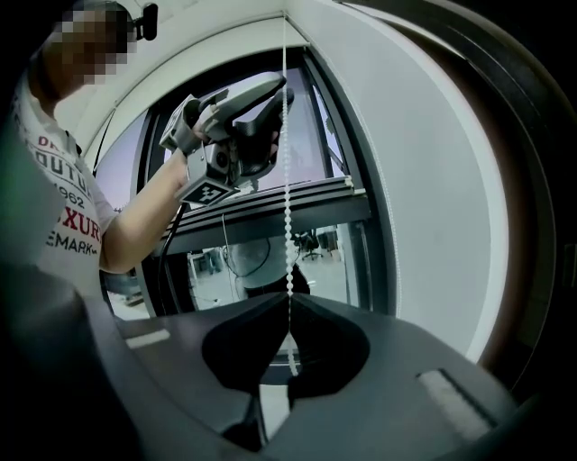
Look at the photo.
Camera-to-spot at pixel x=280, y=112 range?
0.147 m.
Tell me the distance between the spot at pixel x=234, y=143 and the spot at pixel x=391, y=293.
0.513 m.
Tell me how far into the scene the spot at pixel x=340, y=104 sits, measured from the camera.
0.335 m.
0.07 m: is the spot at pixel x=234, y=143 farther than that from the camera? (Y/N)
Y.
how far between the spot at pixel x=280, y=112 and the spot at pixel x=313, y=119
0.504 m.
What's the camera's distance to the spot at pixel x=391, y=293?
0.329 m.
Depth ordering question: the spot at pixel x=371, y=294 in front of the spot at pixel x=219, y=179 relative to the camera? (Y/N)
N.
How far does the camera sit from the spot at pixel x=313, y=119?
0.509 m.
